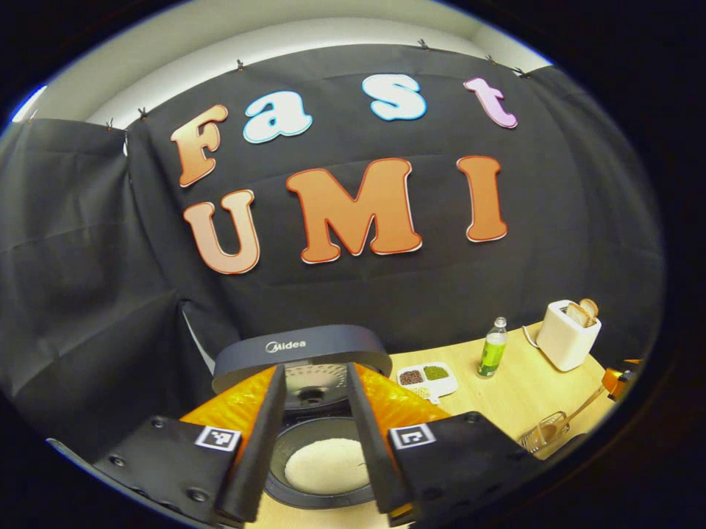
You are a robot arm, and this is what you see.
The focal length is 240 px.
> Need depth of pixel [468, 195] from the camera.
Roughly 62.2 centimetres
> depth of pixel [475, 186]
Roughly 61.4 centimetres
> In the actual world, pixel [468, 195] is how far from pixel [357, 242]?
Roughly 38.7 centimetres
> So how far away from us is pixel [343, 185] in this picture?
Roughly 64.8 centimetres
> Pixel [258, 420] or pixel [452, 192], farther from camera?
Pixel [452, 192]
